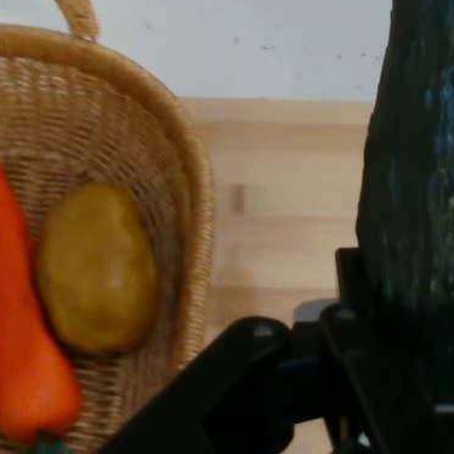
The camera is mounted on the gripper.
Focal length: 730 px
If the photo were rotated 90 degrees counterclockwise, would the potato located at [97, 266] appear below or above the carrot located at [11, 319]? Answer: above
If the wrist rolled 180 degrees so the camera is upside down, would the potato located at [97, 266] show up to the right or left of the carrot located at [11, 319]? Answer: left
